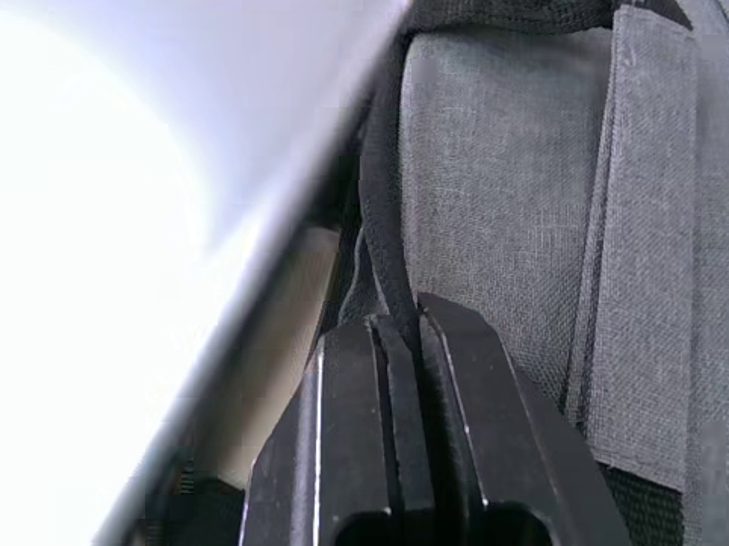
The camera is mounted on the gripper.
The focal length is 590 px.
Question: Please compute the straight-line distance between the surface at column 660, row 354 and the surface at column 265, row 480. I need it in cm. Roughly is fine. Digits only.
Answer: 6

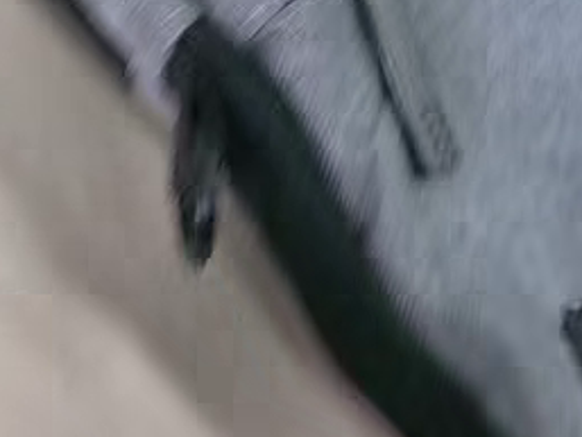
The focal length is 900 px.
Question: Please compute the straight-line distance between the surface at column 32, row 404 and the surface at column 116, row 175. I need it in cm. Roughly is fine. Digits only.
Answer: 4

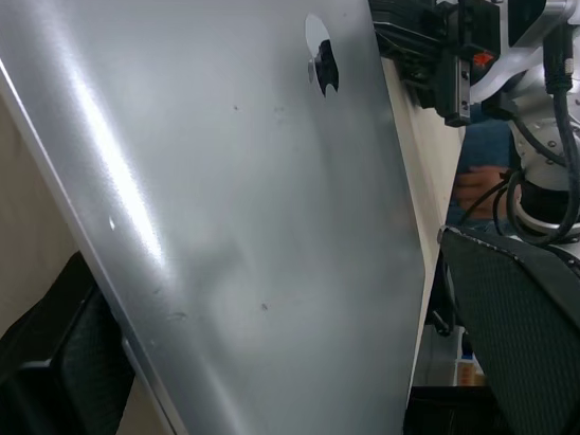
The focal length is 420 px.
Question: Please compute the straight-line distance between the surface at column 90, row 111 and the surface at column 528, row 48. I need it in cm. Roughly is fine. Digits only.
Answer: 27

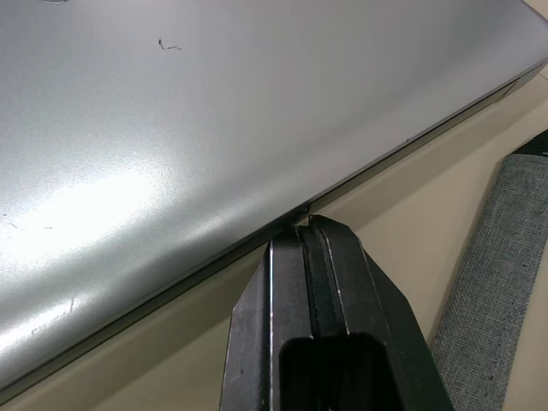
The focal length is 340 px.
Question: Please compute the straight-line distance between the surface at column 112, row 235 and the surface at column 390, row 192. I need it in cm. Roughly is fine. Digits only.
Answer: 8

